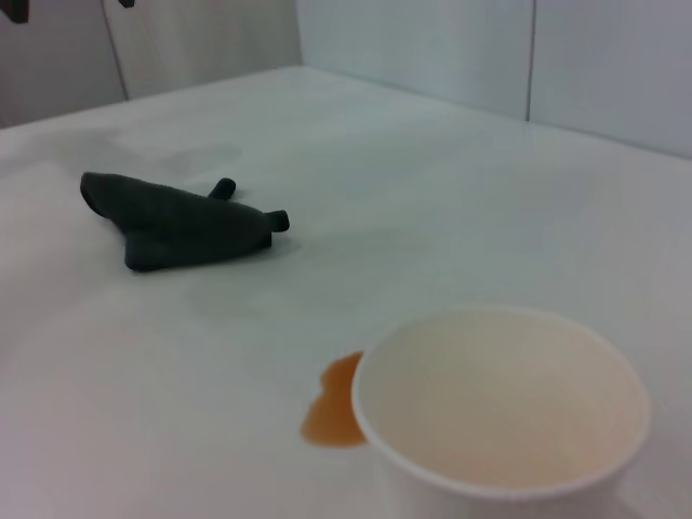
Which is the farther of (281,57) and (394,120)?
(281,57)

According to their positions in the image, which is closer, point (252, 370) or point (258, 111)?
point (252, 370)

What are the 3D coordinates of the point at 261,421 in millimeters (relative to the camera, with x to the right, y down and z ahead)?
(-39, 68, 278)

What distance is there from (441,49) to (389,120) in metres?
0.094

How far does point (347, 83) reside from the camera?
0.774 meters

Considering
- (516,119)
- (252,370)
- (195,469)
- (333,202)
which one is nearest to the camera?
(195,469)

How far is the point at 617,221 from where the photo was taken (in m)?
0.418

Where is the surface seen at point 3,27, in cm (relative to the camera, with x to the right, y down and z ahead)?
(-54.0, -36.1, 101.9)

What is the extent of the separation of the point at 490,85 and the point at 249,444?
463 millimetres

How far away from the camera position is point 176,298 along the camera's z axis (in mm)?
370

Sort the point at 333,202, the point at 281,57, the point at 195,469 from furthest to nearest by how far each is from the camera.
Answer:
1. the point at 281,57
2. the point at 333,202
3. the point at 195,469

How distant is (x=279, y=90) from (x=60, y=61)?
1.787 feet

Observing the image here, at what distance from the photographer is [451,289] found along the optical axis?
36.0cm

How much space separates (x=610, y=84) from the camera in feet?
1.707

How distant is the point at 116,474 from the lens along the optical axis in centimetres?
25.8

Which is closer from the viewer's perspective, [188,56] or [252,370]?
[252,370]

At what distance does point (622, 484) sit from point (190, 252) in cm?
26.5

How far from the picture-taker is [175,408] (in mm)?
289

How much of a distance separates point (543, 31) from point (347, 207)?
0.789ft

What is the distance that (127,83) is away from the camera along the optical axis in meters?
1.184

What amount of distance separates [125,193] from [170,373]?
157 millimetres

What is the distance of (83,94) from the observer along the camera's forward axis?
1152 mm

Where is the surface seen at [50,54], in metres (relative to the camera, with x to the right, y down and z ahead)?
(-0.499, -0.341, 1.090)
